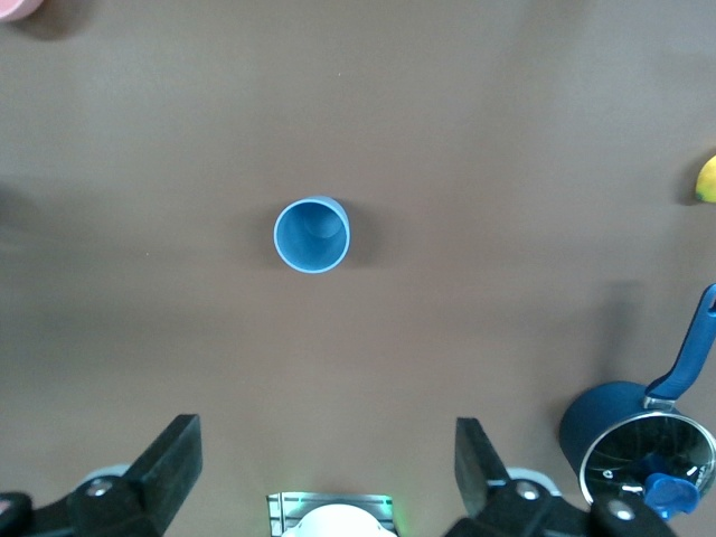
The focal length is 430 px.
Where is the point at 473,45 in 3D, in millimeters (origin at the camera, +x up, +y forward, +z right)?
(257, 490, 129)

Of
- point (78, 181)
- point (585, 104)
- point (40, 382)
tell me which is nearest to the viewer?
point (585, 104)

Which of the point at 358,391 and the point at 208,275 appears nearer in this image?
the point at 208,275

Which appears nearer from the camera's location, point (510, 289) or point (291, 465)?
point (510, 289)

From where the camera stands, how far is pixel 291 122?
52.1cm

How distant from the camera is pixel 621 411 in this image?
21.48 inches

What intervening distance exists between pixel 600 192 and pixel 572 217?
4.4 cm

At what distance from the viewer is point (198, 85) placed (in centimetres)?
51.2

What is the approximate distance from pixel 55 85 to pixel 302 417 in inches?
21.23

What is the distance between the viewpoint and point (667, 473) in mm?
555

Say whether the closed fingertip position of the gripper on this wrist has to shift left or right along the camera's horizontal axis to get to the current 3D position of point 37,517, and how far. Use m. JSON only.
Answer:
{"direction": "left", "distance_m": 0.066}

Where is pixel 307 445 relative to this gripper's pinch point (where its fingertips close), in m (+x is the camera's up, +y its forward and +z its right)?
(-0.208, 0.494, -0.071)

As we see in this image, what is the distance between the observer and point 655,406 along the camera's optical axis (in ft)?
1.766

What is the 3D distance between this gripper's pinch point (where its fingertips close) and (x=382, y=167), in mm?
416

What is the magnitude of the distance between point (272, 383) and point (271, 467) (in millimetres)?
150

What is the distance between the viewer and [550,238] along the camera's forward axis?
55.3 centimetres

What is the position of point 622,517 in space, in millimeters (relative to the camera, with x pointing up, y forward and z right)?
(-53, 93, 56)

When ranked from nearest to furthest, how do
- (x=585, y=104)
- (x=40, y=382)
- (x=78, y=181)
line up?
1. (x=585, y=104)
2. (x=78, y=181)
3. (x=40, y=382)

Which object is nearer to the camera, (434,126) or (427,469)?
(434,126)

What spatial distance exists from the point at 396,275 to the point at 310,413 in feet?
0.812

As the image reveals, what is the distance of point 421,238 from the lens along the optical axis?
558 mm

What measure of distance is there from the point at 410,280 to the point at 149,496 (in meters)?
0.479

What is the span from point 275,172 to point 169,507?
45.8 cm

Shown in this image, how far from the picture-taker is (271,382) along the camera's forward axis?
0.627 m

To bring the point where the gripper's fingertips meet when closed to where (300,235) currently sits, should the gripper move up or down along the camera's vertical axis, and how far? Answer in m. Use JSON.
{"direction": "up", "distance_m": 0.102}

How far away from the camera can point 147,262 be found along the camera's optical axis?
0.579 metres

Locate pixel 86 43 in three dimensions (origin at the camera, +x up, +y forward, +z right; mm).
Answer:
(266, 502, -321)
